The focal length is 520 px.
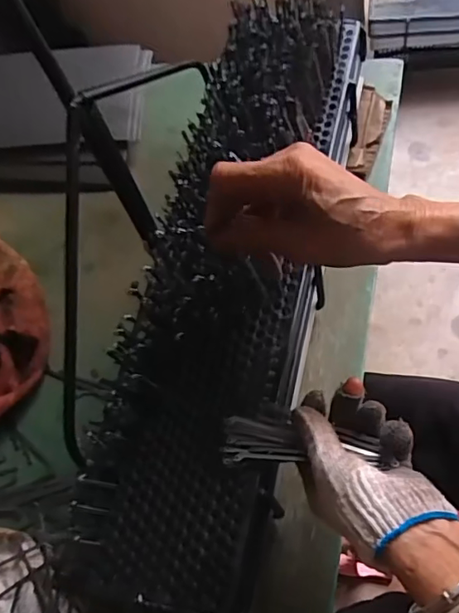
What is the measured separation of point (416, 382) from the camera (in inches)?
23.27

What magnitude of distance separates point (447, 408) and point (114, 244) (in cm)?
43.2

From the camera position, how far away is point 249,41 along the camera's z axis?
1.891ft

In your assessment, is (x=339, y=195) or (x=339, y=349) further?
(x=339, y=349)

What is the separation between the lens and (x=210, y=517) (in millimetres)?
363

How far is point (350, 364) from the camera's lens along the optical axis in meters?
0.52

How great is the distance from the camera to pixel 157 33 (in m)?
1.71

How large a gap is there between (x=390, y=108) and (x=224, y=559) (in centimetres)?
55.1

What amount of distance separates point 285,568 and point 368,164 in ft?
1.47

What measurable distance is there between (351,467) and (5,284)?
0.46 meters

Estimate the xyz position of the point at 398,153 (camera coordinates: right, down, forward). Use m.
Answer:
(0.452, -0.388, 1.433)

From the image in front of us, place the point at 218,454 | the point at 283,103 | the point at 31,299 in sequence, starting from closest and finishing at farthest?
the point at 218,454
the point at 283,103
the point at 31,299

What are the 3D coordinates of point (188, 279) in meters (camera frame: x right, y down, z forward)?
(-0.029, -0.016, 0.434)

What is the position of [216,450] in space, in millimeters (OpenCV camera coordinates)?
(-9, 112, 393)

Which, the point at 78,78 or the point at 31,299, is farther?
the point at 78,78

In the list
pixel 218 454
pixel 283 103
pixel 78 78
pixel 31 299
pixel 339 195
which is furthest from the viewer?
pixel 78 78

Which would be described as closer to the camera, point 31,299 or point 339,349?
point 339,349

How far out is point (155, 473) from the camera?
0.40 metres

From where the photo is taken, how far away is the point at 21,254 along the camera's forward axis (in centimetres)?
70.5

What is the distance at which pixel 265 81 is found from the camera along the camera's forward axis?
1.743 ft

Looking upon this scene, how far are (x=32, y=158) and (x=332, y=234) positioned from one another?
51.5 centimetres

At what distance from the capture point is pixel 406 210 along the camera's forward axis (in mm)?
345

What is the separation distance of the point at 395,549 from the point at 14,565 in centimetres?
36.9
